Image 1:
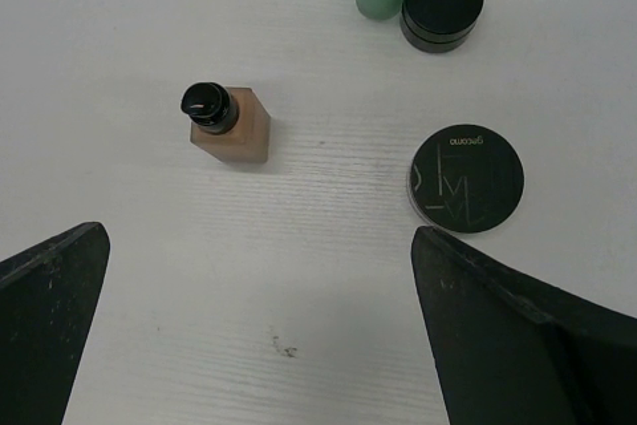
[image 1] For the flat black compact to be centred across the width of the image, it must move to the left.
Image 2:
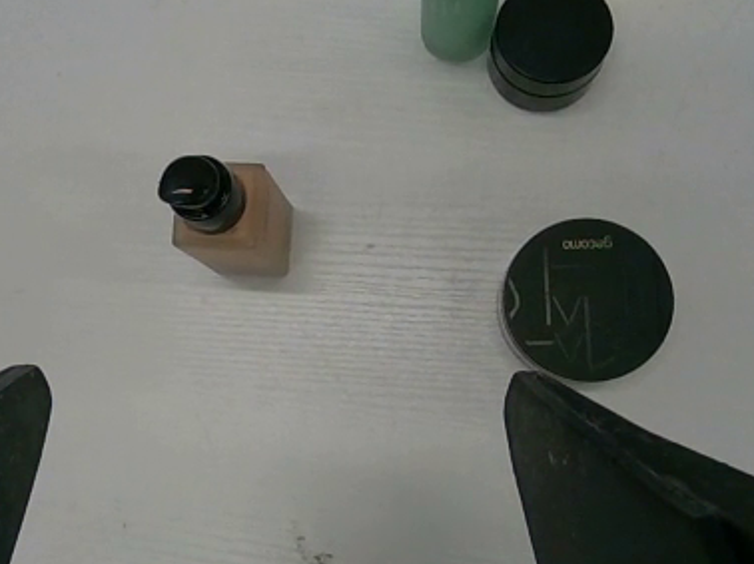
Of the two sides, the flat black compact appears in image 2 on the right.
